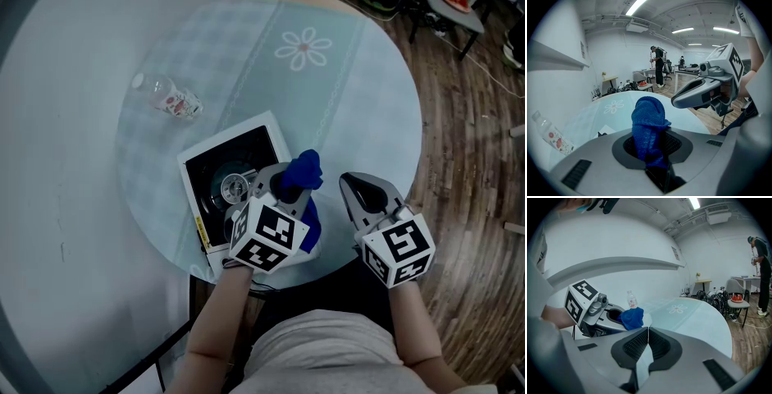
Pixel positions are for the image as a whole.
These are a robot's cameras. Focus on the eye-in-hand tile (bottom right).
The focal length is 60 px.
Question: Need to know the nearer one: the cloth at (630, 318) or the point at (658, 280).
Answer: cloth at (630, 318)

Question: Which of the two, the point at (596, 276) or the point at (618, 328), is further from the camera?
Answer: point at (596, 276)

Question: Depth to the point at (678, 330), please. I need it in millimetres. Number only.
Answer: 225

Question: The point at (668, 256) and the point at (676, 278): how much farther off is the second one in millimetres? Number only.
Answer: 497

Question: Please report the distance between the lens and the point at (613, 288). I need it in millimetres. Number only.
Answer: 718

